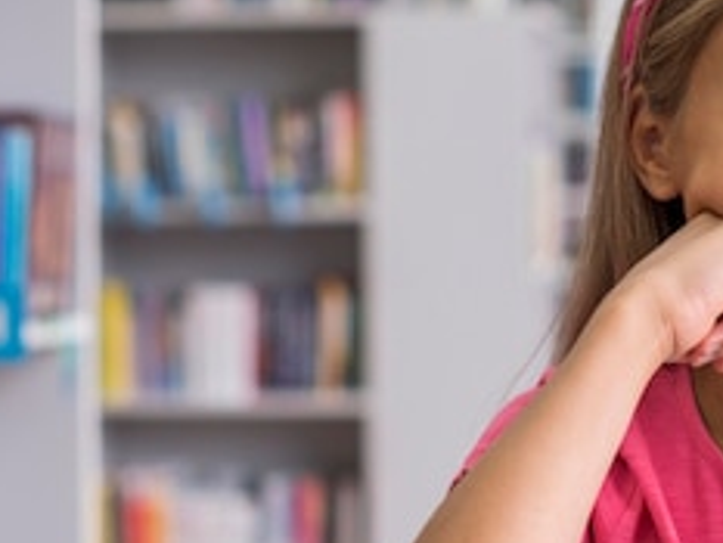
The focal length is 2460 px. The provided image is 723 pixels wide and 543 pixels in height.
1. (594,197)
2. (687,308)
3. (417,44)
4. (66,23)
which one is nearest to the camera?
(687,308)

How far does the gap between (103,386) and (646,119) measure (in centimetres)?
365

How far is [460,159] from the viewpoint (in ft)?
15.1

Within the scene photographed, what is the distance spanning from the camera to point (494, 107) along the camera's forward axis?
457 centimetres

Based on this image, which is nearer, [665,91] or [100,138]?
[665,91]

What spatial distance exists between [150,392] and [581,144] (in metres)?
3.07

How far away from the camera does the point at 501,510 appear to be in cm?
115

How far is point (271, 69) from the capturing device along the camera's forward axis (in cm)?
514

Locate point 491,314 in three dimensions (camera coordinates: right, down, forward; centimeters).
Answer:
(24, 8, 457)

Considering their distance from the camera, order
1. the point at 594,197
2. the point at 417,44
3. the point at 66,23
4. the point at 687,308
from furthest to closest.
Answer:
the point at 417,44, the point at 66,23, the point at 594,197, the point at 687,308

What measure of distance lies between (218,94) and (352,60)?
0.97ft

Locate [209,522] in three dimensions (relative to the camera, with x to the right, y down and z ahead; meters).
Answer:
(-0.30, 0.50, 4.95)

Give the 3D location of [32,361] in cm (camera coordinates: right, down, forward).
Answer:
(-43, 12, 322)

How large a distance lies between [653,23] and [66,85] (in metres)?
1.91

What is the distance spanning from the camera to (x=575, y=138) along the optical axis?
781 cm

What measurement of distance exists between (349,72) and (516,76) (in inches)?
25.4

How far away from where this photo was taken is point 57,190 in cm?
316

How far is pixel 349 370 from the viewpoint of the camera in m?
4.94

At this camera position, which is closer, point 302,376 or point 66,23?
point 66,23

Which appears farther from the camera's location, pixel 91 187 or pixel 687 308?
pixel 91 187

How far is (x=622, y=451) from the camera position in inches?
53.9

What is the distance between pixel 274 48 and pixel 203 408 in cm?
77

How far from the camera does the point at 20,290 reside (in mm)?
2923
